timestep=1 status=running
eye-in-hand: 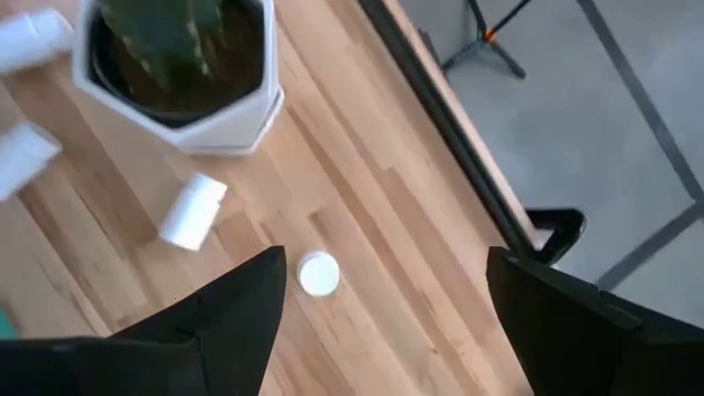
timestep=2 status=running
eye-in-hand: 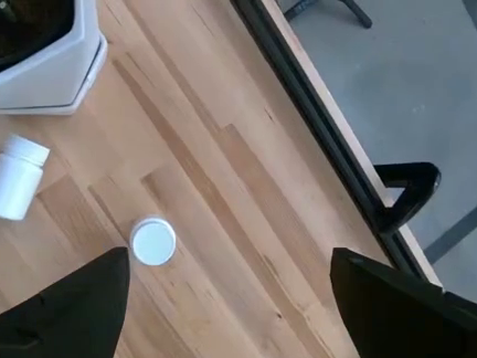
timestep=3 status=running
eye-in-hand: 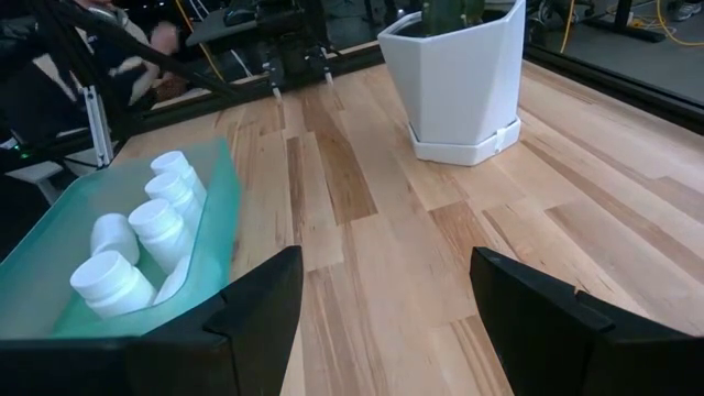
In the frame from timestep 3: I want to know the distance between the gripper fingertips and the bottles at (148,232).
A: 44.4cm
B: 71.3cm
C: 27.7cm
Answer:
C
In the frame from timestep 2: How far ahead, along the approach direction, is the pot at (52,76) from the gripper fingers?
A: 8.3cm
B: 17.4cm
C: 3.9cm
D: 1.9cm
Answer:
B
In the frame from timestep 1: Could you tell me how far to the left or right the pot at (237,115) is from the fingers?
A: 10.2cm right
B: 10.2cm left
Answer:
B
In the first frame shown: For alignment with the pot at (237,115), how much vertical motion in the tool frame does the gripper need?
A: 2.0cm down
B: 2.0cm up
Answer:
B
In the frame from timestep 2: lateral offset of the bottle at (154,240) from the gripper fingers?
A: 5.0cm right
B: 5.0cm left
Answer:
B
